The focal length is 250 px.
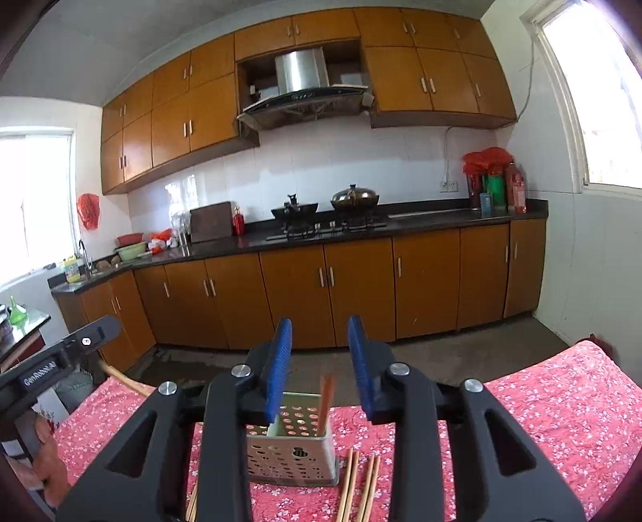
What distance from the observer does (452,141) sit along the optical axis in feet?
5.25

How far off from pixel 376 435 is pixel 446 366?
1.12 meters

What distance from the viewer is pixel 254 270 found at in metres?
1.41

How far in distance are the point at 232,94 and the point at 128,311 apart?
5.725 ft

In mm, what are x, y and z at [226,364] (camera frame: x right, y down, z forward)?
(-648, 712, 1516)

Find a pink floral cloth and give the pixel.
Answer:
(561,406)

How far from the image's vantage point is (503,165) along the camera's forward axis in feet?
4.41

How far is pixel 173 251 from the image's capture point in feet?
5.71

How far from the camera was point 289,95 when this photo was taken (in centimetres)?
123.5

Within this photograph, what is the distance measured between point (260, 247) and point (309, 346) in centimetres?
69.5

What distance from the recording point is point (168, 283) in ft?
4.96

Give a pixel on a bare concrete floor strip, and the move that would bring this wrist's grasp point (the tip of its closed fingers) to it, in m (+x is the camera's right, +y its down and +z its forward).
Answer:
(441, 361), offset (0.700, 0.549, 1.101)

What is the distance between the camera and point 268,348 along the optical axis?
0.326ft

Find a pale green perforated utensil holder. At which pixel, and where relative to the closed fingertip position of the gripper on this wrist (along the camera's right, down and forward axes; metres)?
[294,450], offset (-0.027, 0.153, 0.064)

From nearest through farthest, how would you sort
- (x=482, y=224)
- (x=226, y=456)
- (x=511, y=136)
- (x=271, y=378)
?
(x=226, y=456)
(x=271, y=378)
(x=482, y=224)
(x=511, y=136)

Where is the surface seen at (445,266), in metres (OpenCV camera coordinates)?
(0.718, 0.034, 1.297)

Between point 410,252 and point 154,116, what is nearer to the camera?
point 410,252

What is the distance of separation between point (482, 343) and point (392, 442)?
137.9 cm

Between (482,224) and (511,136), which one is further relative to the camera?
(511,136)

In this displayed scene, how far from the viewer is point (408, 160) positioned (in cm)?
168.7
